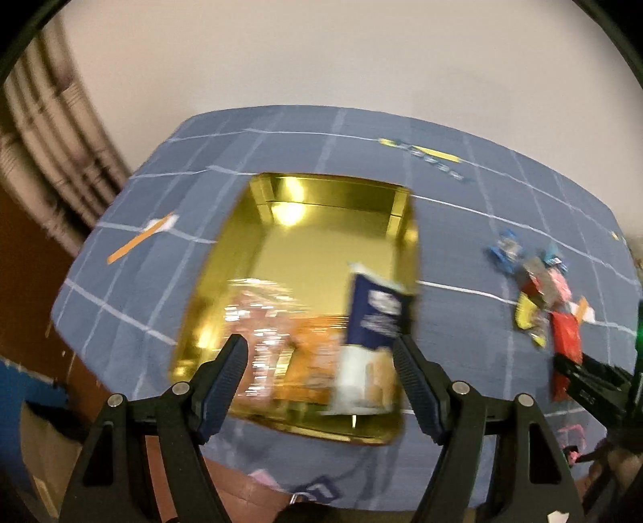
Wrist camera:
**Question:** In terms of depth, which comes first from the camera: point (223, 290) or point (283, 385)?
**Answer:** Point (283, 385) sits closer.

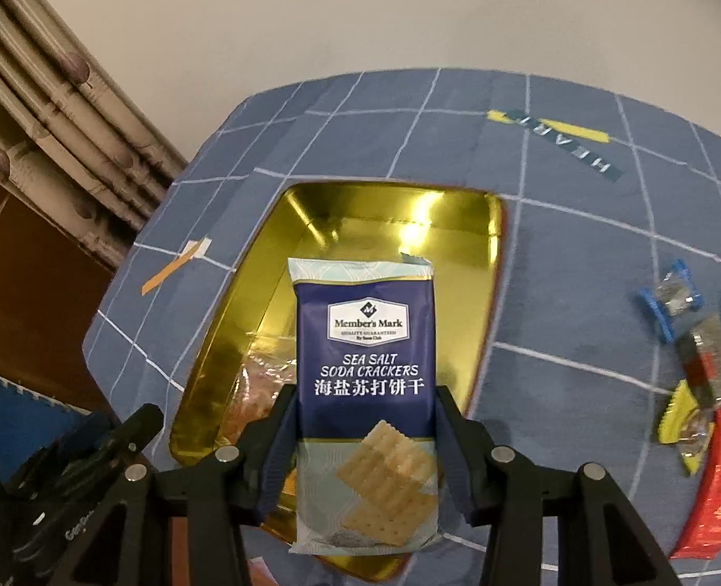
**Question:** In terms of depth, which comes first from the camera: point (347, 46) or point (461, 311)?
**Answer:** Point (461, 311) sits closer.

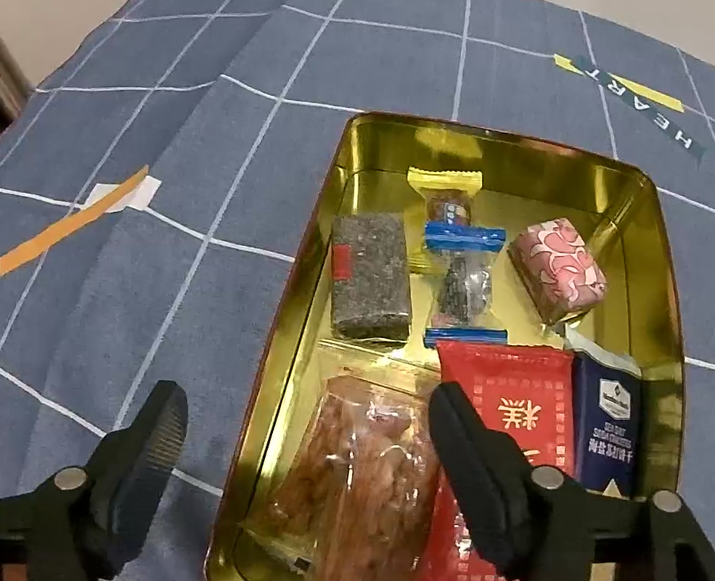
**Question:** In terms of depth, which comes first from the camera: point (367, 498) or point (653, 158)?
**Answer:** Point (367, 498) sits closer.

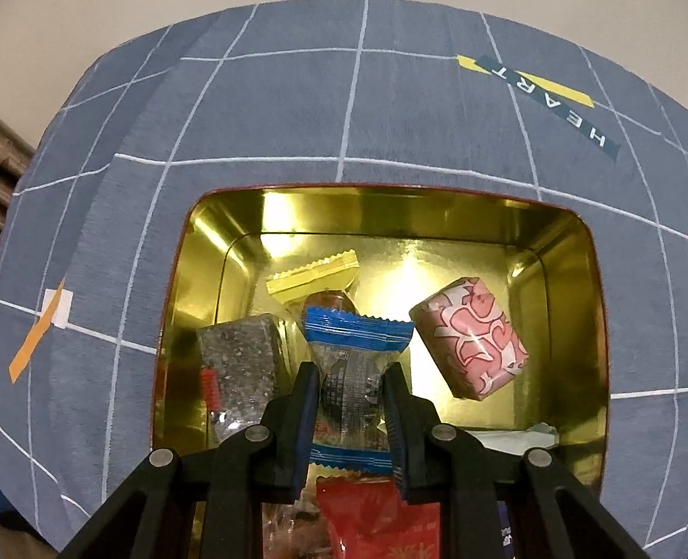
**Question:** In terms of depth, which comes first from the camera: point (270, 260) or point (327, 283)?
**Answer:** Point (327, 283) sits closer.

